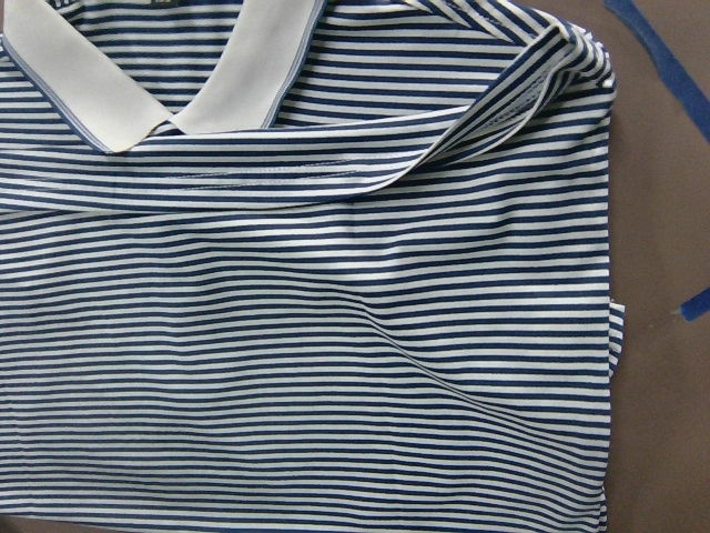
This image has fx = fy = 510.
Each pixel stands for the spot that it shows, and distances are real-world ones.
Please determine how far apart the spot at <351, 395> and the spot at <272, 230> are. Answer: Roughly 10.4 cm.
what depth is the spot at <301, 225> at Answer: Roughly 27.2 cm.
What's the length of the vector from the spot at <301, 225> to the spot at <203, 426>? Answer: Roughly 14.3 cm.
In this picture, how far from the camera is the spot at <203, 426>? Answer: Roughly 31.5 cm.
